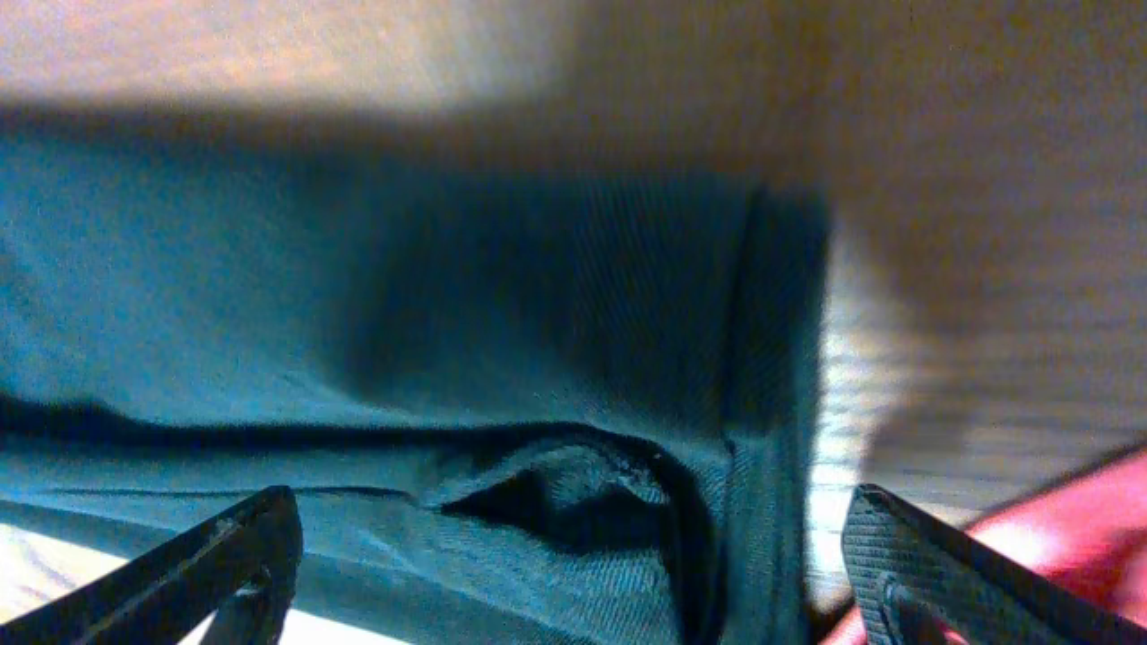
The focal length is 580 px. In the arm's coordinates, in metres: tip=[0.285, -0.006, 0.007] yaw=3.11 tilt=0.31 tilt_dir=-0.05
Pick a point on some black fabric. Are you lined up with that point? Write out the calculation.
Black fabric: pixel (495, 355)
Spot straight below the gripper: (592, 477)
Gap right in the picture ≈ -0.020 m
Gap up in the picture ≈ 0.021 m
Picture right, in the arm's axes = (cos(yaw), sin(yaw)) = (cos(3.11), sin(3.11)) = (-1.000, 0.032)
Picture up, in the arm's axes = (-sin(yaw), cos(yaw)) = (-0.032, -1.000)
Move = gap right × picture right + gap up × picture up = -0.020 × (-1.000, 0.032) + 0.021 × (-0.032, -1.000) = (0.019, -0.022) m
Goal = tip + move = (0.285, -0.006) + (0.019, -0.022) = (0.304, -0.028) m
Distance to move = √(0.019² + (-0.022)²) = 0.029 m
Lined up (within 0.02 m)? 0.029 ≥ 0.02, so no
